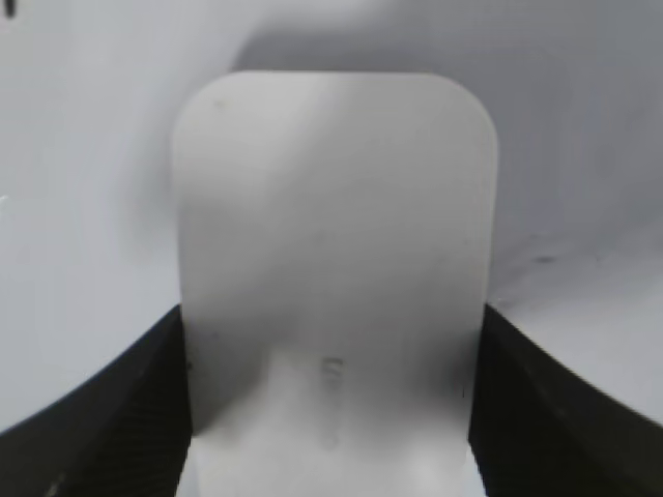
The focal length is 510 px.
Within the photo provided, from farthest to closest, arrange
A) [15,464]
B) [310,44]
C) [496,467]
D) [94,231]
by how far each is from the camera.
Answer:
[94,231] > [310,44] > [496,467] > [15,464]

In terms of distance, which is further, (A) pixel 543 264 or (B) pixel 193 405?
(A) pixel 543 264

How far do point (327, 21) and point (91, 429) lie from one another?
101 millimetres

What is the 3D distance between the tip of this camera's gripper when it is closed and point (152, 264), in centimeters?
6.5

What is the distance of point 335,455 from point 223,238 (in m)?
0.054

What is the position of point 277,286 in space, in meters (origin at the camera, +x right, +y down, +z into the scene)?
(-0.011, 0.011, 0.102)

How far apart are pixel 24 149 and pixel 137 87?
0.041m

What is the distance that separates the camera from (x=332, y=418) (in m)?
0.109

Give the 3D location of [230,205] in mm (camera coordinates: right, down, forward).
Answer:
(-20, -5, 98)

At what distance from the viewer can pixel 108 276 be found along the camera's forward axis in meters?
0.159

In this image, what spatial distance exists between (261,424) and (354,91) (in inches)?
2.84

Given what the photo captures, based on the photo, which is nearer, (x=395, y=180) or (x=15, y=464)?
(x=15, y=464)

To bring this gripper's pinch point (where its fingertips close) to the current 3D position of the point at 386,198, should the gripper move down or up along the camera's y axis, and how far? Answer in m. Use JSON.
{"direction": "up", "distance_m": 0.031}

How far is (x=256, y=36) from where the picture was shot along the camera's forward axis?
128mm

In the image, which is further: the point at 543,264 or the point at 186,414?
the point at 543,264

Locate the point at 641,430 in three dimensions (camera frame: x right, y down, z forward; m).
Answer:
(0.042, 0.027, 0.069)

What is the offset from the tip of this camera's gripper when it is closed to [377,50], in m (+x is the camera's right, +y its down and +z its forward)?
(0.012, -0.070, 0.005)

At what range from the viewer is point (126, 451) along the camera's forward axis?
0.254 feet

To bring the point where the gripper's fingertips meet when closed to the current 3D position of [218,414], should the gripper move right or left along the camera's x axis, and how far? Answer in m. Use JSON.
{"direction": "left", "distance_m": 0.024}

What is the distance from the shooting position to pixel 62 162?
14.7 cm

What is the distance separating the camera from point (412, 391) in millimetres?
107

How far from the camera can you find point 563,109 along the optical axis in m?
0.126

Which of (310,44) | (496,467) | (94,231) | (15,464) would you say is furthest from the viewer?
(94,231)

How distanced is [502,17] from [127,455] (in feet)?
0.388

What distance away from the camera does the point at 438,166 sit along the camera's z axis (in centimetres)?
9.5

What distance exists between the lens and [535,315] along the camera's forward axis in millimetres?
146

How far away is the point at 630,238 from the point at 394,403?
3.09 inches
